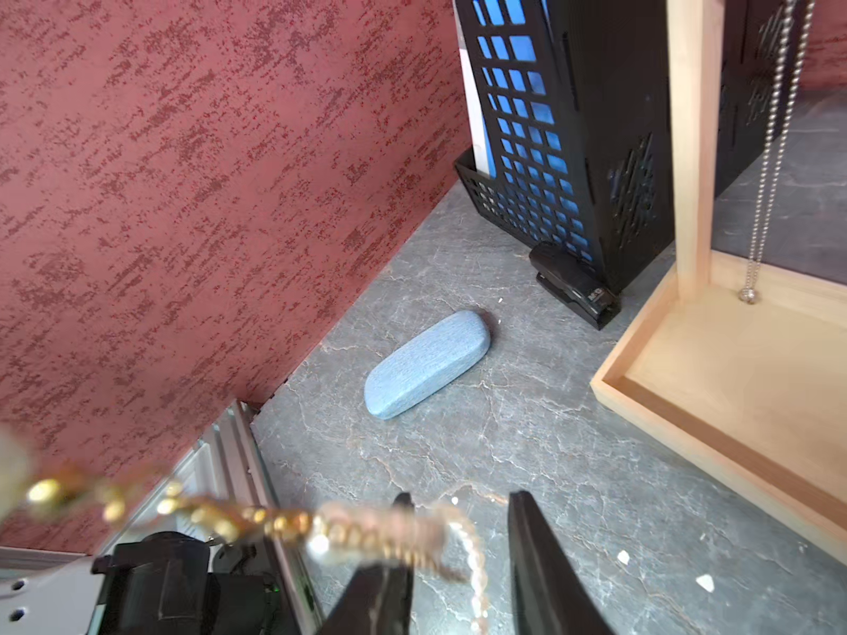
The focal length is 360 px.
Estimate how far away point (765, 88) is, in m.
0.323
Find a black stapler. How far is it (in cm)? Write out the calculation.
Position in the image: (567, 279)
Edge pixels: (533, 247), (610, 319)
Apparent size = √((610 − 533)² + (319 − 247)²) = 105 px
Physical size ≈ 10.5 cm
Depth = focal length × physical size / apparent size = 360 × 10.5 / 105 = 36.0 cm
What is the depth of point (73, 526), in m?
0.514
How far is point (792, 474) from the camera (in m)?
0.235
